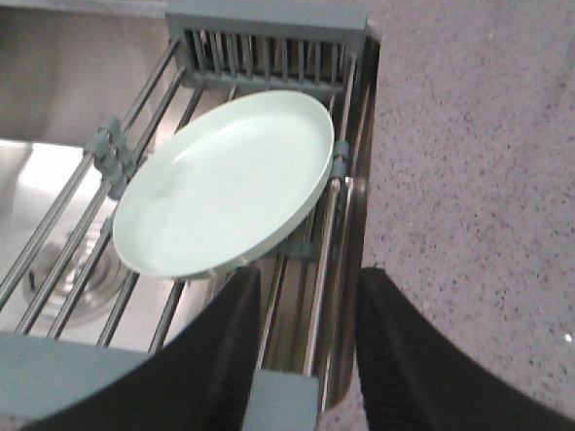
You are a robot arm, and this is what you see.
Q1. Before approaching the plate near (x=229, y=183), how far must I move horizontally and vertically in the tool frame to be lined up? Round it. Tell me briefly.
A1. You'd move 0.06 metres to the left and 0.07 metres down.

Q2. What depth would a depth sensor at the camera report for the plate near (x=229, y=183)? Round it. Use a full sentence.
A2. Along the camera's viewing axis, the plate near (x=229, y=183) is 0.38 metres out.

